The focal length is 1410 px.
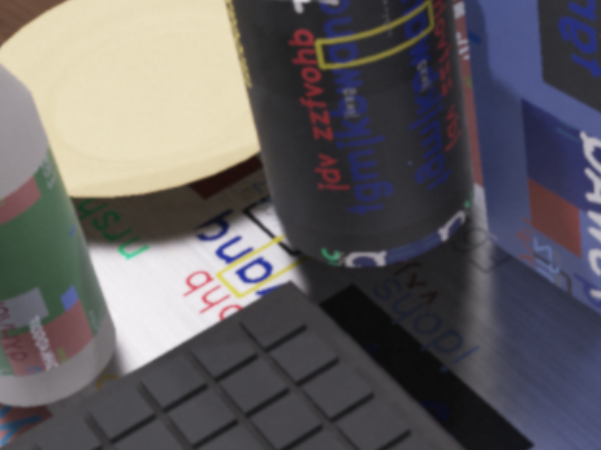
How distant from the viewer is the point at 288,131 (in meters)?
0.459

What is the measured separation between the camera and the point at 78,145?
1.880 ft

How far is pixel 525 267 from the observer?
485mm

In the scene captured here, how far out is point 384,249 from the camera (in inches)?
19.07

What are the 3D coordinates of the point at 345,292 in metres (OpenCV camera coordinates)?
(0.016, 0.023, 0.491)

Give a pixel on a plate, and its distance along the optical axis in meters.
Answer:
[137, 84], 0.598 meters

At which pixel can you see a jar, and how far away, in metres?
[347,44], 0.428 metres

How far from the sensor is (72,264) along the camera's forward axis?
0.454m

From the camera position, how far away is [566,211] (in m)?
0.447

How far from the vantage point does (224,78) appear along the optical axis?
0.591 m

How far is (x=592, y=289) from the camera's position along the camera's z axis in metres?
0.459
